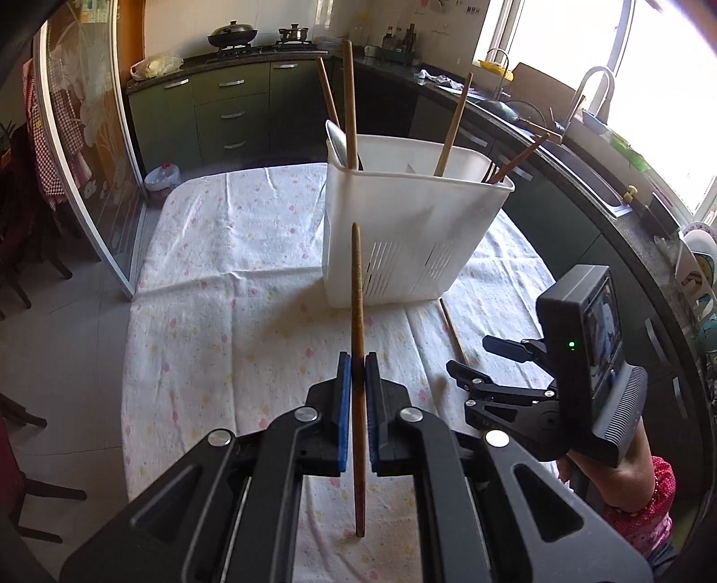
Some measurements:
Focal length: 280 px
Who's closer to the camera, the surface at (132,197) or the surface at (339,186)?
The surface at (339,186) is closest.

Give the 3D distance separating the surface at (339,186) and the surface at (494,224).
About 35.8 cm apart.

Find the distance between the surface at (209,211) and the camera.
Approximately 34.3 cm.

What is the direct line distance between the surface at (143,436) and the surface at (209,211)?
roughly 30.2 cm

